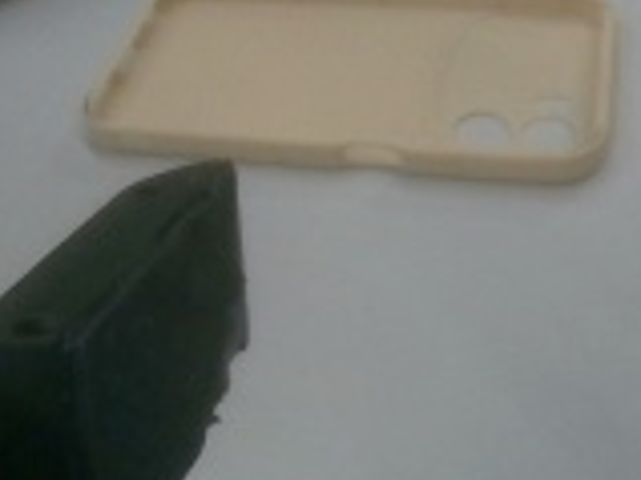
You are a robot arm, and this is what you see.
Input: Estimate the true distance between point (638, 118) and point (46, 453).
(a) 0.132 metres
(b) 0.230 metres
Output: b
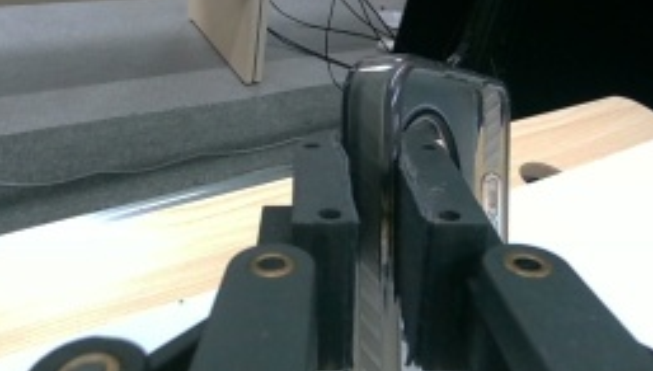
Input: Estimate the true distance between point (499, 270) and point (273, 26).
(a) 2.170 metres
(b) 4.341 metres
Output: a
